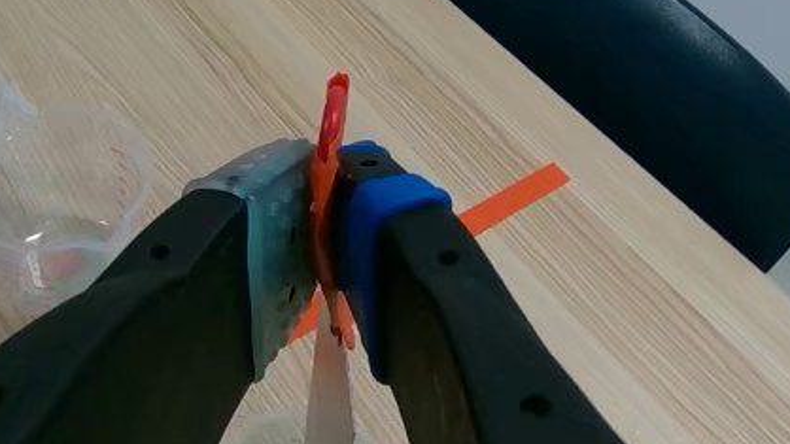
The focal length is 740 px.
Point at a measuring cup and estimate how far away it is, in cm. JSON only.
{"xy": [46, 184], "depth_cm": 44.3}
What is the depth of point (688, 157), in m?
0.571
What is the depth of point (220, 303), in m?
0.095
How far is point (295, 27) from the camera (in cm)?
59.5
